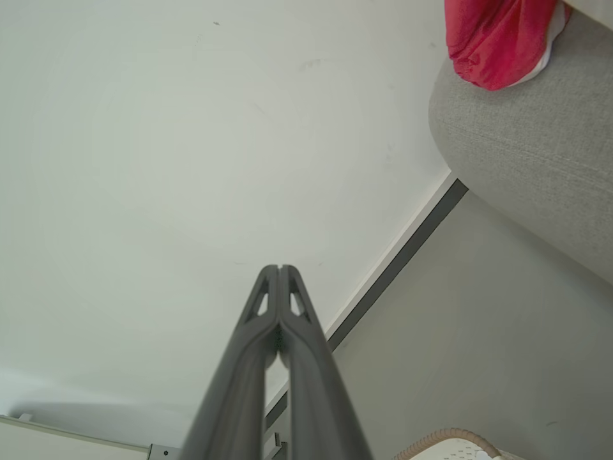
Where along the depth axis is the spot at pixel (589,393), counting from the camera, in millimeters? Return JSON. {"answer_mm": 391}
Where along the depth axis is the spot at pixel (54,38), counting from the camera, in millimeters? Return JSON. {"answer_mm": 471}
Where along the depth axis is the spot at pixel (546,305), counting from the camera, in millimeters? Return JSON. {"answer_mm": 487}
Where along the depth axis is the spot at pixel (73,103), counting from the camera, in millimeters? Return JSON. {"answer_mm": 515}
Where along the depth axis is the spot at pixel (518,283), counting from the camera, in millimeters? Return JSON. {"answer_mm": 539}
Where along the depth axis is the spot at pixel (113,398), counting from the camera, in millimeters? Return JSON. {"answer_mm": 859}
